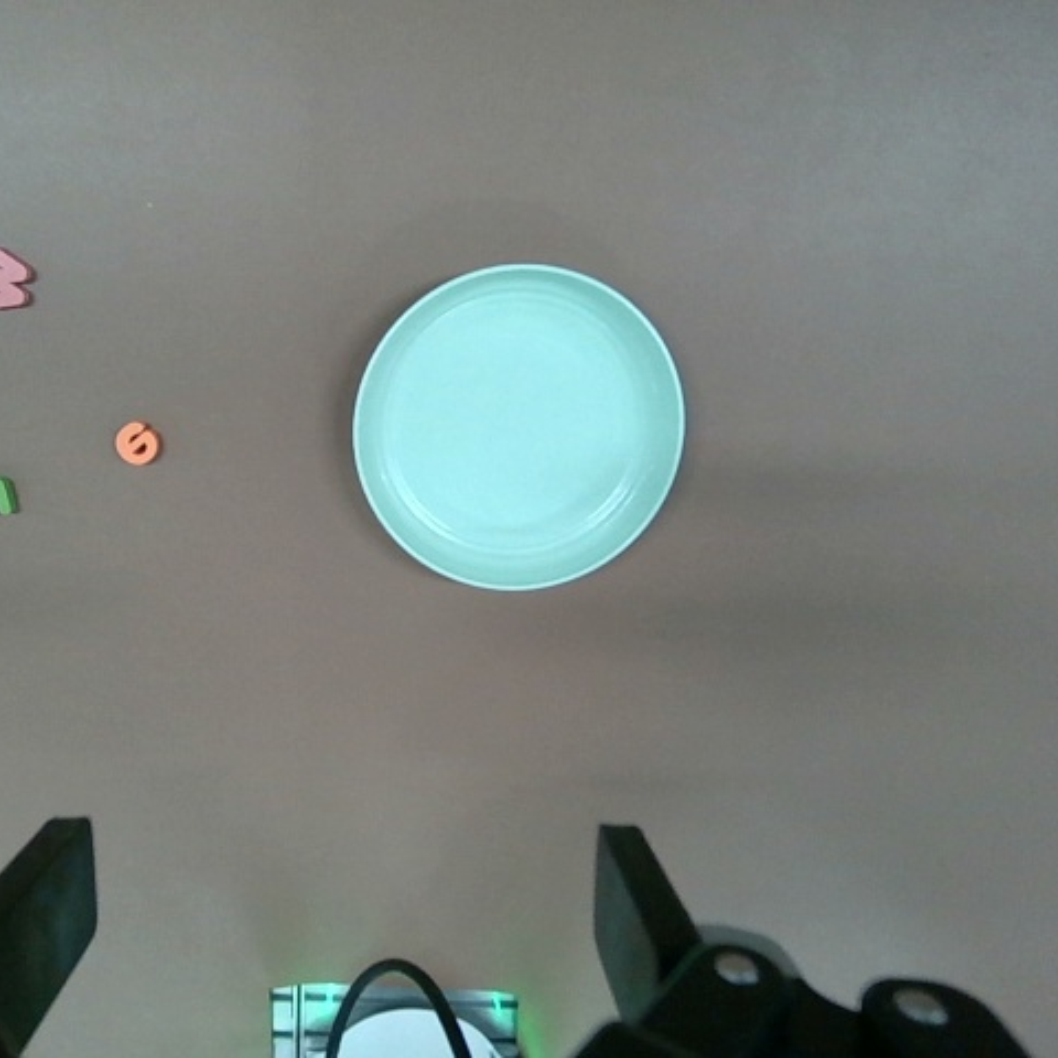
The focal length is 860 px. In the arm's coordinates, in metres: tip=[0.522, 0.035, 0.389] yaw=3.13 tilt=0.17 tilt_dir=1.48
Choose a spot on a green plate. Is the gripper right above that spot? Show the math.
Green plate: at (519, 426)
Where the gripper would land: (393, 456)
Offset right in the image ≈ 0.079 m
Offset up in the image ≈ 0.018 m
Image right, in the arm's axes = (cos(yaw), sin(yaw)) = (cos(3.13), sin(3.13)) = (-1.000, 0.012)
Image up, in the arm's axes = (-sin(yaw), cos(yaw)) = (-0.012, -1.000)
Move = offset right * image right + offset up * image up = 0.079 * (-1.000, 0.012) + 0.018 * (-0.012, -1.000) = (-0.079, -0.017) m
New position = tip + move = (0.522, 0.035) + (-0.079, -0.017) = (0.443, 0.018) m
Distance to move = sqrt((-0.079)^2 + (-0.017)^2) = 0.081 m
Lined up (within 0.02 m)? 0.081 >= 0.02, so no
